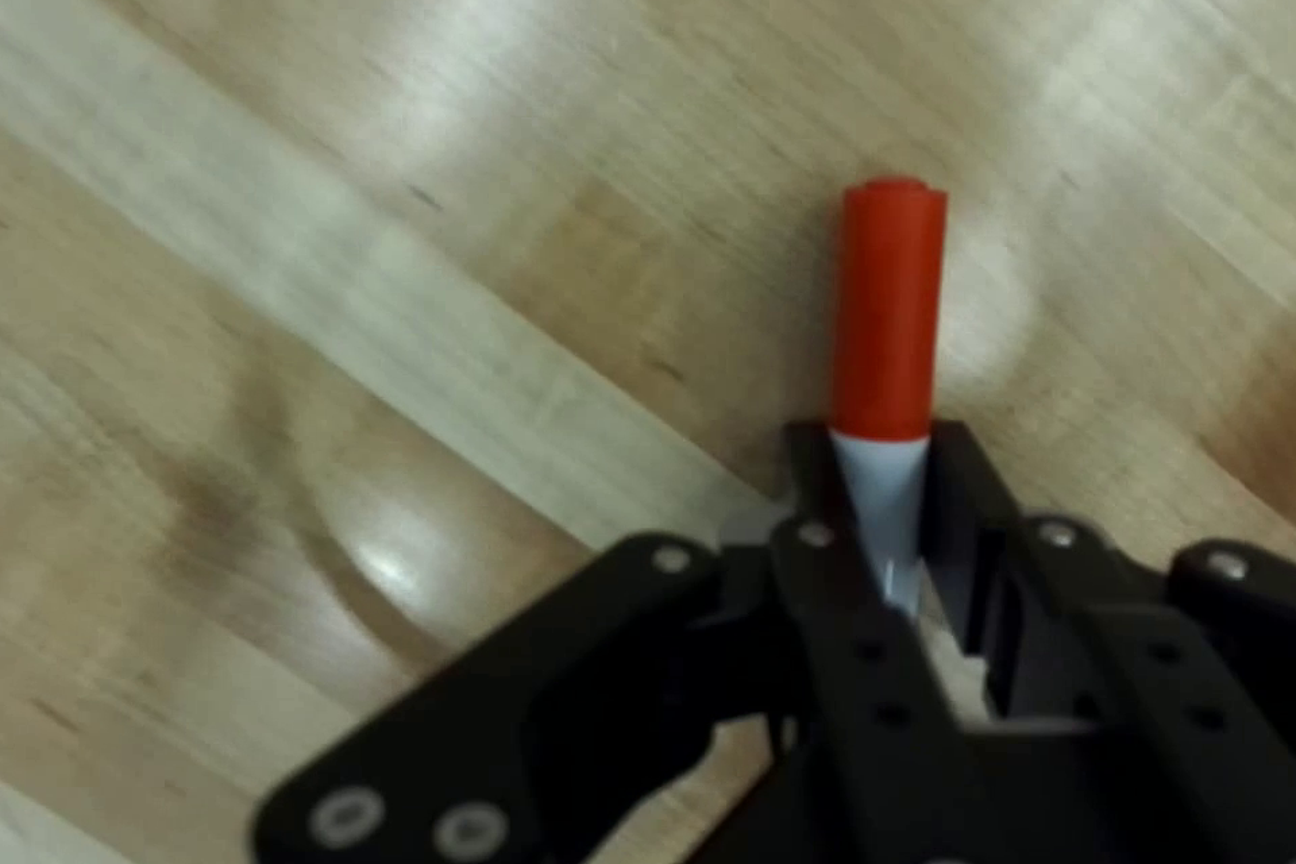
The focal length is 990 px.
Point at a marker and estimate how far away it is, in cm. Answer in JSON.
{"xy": [894, 209], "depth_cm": 14.9}
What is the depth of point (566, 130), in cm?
16.4
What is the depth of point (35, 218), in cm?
16.8
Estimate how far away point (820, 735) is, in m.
0.09
